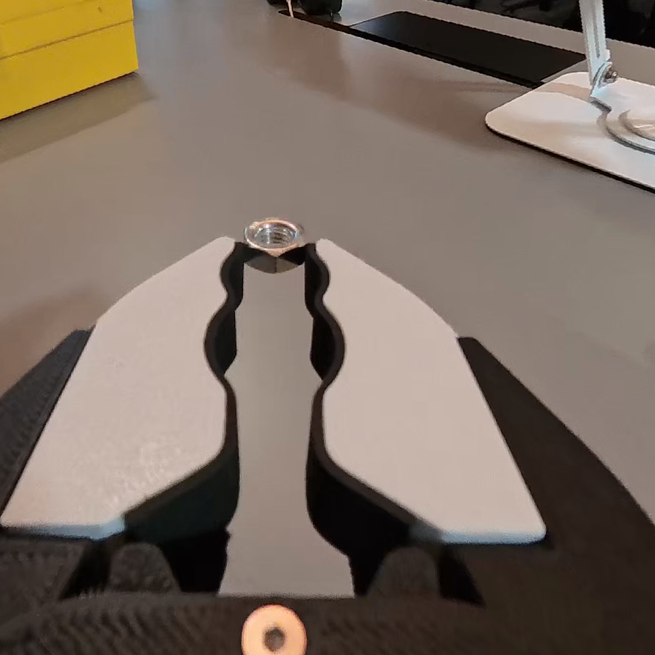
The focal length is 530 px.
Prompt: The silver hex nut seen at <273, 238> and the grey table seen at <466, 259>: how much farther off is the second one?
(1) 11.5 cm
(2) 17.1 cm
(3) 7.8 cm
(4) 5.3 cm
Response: (2)

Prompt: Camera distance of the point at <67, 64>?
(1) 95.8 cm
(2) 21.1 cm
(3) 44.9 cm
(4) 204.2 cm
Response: (3)

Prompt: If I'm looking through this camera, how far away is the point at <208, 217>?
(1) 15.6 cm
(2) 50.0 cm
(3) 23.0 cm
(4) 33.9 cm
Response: (4)

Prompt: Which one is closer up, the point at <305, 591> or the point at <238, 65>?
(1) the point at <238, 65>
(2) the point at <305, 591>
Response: (2)

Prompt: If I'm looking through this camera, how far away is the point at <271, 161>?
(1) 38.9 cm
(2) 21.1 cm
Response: (1)

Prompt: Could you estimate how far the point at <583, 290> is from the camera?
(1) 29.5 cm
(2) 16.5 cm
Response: (1)

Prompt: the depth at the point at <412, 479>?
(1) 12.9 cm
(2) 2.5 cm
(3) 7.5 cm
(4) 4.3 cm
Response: (3)

